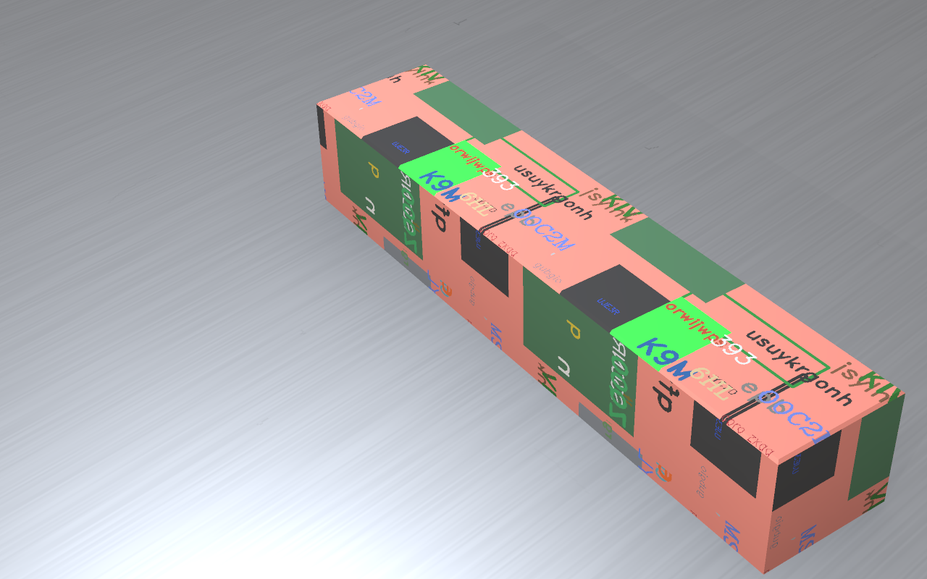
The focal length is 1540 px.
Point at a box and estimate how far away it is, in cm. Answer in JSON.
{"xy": [616, 316], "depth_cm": 39.7}
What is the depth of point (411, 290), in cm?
47.2
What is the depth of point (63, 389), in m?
0.44
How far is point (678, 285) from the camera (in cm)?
40.7
